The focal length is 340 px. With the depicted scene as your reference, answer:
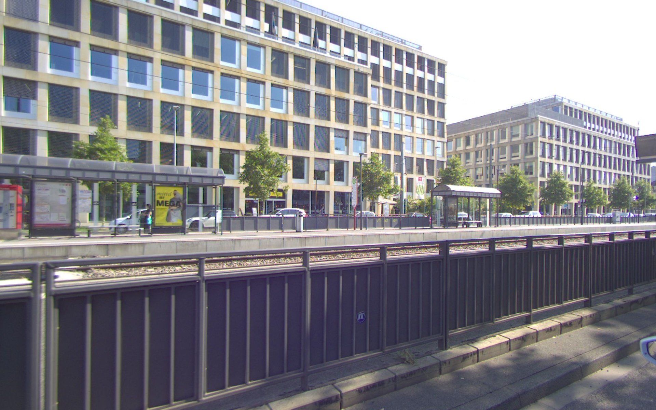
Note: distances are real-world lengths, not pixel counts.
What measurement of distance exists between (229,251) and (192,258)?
2.10 m

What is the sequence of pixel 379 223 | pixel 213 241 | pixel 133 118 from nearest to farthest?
pixel 213 241
pixel 379 223
pixel 133 118

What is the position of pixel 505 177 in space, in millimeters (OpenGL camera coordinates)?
(25845, 4252, -49555)

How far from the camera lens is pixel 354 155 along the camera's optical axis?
140ft

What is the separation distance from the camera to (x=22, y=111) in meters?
26.5

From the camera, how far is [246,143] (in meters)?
35.5

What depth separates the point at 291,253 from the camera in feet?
37.3

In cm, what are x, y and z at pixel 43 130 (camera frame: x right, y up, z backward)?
(-2308, 593, -2708)

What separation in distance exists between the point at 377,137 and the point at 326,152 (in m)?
20.4

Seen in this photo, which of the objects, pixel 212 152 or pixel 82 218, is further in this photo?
pixel 212 152

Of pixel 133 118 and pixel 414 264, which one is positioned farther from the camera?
pixel 133 118

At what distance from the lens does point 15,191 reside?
12430 millimetres

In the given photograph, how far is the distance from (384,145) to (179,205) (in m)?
48.2

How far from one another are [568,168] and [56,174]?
85.7m

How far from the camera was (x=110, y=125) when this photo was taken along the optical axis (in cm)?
2924

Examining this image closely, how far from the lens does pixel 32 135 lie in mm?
26883

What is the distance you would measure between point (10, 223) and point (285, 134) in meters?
27.8

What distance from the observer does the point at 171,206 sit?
608 inches

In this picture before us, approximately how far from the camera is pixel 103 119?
23.7m

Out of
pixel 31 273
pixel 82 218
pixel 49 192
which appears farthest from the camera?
pixel 82 218

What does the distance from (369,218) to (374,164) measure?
15.3 metres

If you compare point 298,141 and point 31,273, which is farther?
point 298,141

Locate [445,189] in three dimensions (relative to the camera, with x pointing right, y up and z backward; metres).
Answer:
(7.87, 1.17, -23.13)
